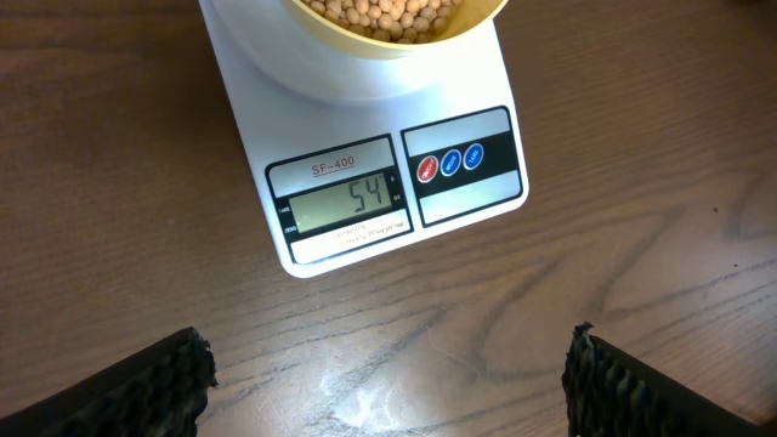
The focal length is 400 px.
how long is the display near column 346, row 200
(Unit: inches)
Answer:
2.0 inches
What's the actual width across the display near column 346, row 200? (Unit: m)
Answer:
0.018 meters
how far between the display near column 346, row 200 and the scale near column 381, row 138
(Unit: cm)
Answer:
3.8 centimeters
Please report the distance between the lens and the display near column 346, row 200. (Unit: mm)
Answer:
208 millimeters
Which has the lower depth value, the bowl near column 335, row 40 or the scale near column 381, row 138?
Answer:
the bowl
